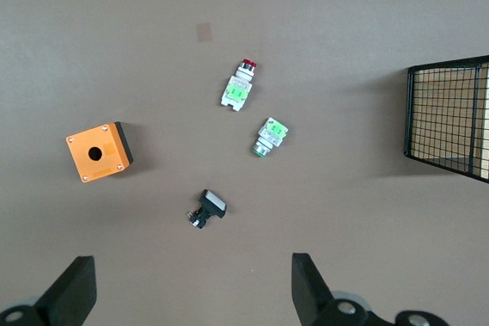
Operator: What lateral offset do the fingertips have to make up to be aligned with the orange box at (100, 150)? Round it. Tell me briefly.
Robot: Looks like 17 cm to the left.
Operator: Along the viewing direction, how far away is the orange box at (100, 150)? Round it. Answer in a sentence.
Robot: Its depth is about 52 cm.
